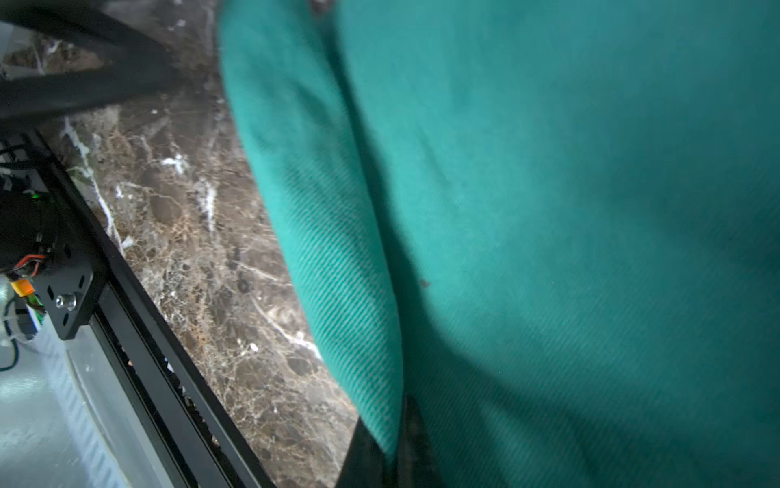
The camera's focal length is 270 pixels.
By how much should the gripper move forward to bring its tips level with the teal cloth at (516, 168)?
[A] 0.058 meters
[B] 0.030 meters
[B] 0.030 meters
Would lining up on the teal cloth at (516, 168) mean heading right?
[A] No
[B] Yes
[B] Yes
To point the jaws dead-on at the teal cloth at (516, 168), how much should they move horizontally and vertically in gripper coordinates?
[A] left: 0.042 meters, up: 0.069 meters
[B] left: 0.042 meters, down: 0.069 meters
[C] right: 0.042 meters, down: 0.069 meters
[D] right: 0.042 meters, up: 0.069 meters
[D] right: 0.042 meters, up: 0.069 meters
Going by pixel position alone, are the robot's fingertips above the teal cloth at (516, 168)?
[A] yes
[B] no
[B] no
